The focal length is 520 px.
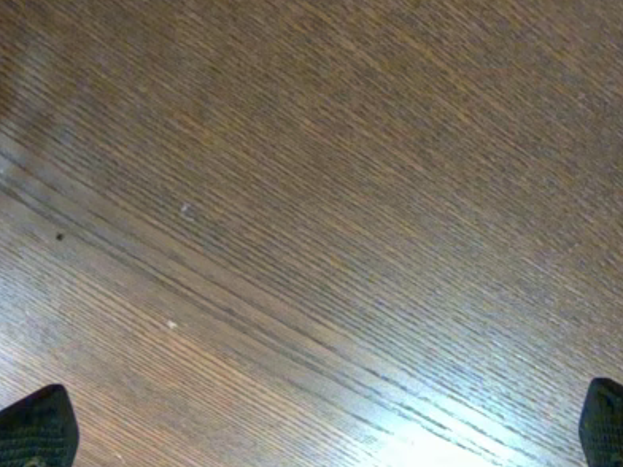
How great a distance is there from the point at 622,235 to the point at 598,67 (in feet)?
0.182

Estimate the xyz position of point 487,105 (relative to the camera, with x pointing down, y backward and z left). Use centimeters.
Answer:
(-4.0, -15.9, -5.5)

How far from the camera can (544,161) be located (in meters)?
0.162

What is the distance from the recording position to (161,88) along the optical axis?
17.0cm

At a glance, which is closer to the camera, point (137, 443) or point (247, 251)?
point (247, 251)

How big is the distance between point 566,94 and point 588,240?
49mm

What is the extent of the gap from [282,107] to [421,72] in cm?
4.6

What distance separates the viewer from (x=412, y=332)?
0.187 m

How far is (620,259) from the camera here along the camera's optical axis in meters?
0.168

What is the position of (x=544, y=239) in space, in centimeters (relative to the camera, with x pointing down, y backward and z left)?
(0.2, -17.0, -7.8)

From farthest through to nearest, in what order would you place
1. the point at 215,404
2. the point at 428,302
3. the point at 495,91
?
the point at 215,404, the point at 428,302, the point at 495,91

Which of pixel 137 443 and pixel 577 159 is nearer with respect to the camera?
pixel 577 159

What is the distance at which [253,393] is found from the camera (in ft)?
0.670

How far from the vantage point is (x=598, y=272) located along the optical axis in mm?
171

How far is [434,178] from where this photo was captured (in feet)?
0.551

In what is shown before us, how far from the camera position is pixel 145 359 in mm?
205

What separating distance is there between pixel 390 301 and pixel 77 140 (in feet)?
0.401

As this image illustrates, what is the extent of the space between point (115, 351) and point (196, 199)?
0.074 meters

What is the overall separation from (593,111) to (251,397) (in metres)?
0.159

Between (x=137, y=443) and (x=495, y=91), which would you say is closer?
(x=495, y=91)

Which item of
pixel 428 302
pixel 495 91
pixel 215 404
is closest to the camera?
pixel 495 91

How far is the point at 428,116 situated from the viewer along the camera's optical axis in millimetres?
162

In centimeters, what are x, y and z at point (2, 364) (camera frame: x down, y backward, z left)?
(5.4, -21.5, 12.6)
